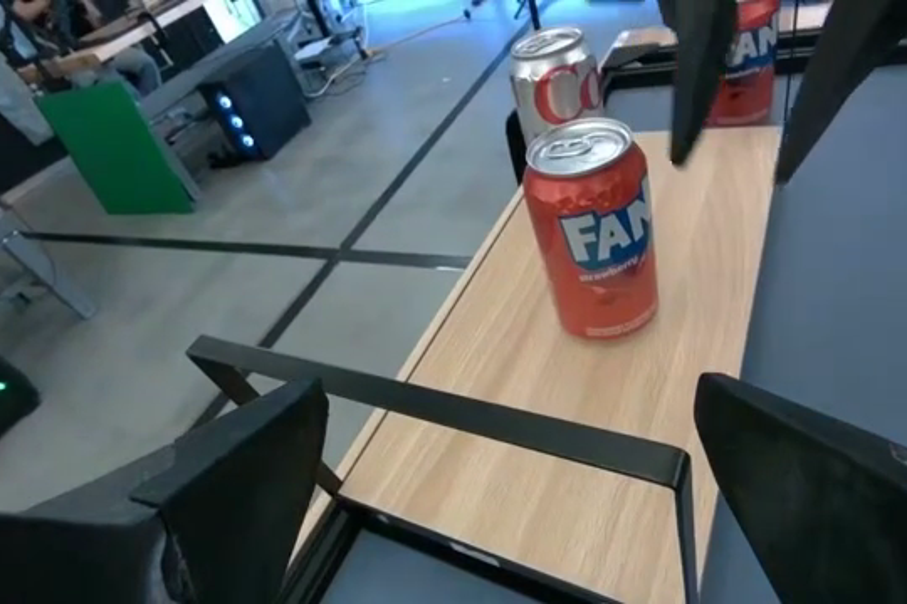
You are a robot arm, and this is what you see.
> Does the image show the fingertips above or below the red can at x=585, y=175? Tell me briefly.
The fingertips appear below the red can at x=585, y=175 in the image.
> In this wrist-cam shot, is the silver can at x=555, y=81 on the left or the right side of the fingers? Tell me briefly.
Looks like right.
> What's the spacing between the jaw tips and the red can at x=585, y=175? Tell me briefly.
Estimated at 7.5 in.
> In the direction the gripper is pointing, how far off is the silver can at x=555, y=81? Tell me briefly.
About 13.4 in, forward only.
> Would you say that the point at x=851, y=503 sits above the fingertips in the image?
No.
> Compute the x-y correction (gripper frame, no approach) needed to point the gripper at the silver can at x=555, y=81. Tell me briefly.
Shift 2.3 in to the right and 3.0 in up.
